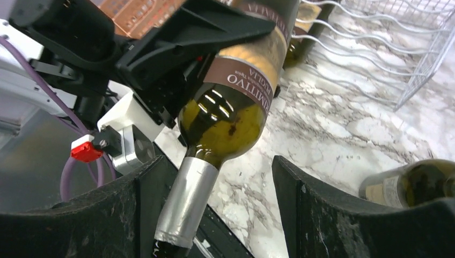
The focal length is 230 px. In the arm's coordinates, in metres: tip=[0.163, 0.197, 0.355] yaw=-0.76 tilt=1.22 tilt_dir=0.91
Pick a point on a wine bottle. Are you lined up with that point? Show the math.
Wine bottle: pixel (223, 114)
Where the gripper would land if lowered straight down: (271, 193)
Gap right in the image ~ -0.001 m
Gap up in the image ~ 0.035 m
Image right, in the arm's axes = (cos(yaw), sin(yaw)) = (cos(-0.76), sin(-0.76)) = (0.725, -0.689)
Image up, in the arm's axes = (-sin(yaw), cos(yaw)) = (0.689, 0.725)
Move = gap right * image right + gap up * image up = -0.001 * (0.725, -0.689) + 0.035 * (0.689, 0.725) = (0.023, 0.026) m
Goal = tip + move = (0.163, 0.197) + (0.023, 0.026) = (0.186, 0.223) m
Distance to move = sqrt(0.023**2 + 0.026**2) = 0.035 m
Lined up (within 0.02 m)? 0.035 >= 0.02, so no
